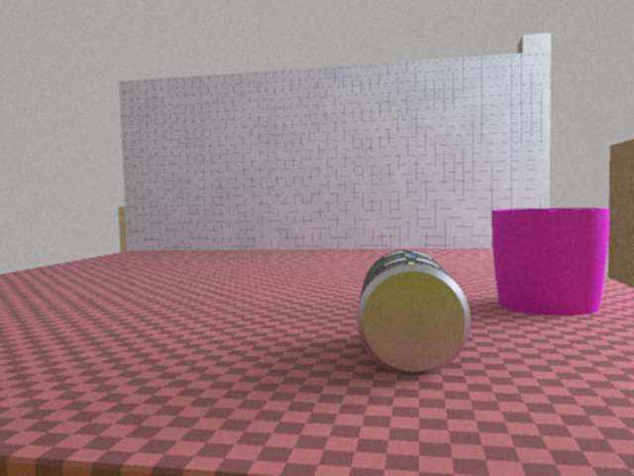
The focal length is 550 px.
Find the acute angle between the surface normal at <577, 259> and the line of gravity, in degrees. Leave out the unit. 86
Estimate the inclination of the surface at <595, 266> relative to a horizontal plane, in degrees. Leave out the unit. 85
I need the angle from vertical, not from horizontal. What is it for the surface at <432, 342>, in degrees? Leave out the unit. 0
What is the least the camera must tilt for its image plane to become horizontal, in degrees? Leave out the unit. 86
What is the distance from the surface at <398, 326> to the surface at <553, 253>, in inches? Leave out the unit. 10
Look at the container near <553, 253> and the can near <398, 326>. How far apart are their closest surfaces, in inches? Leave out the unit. 5
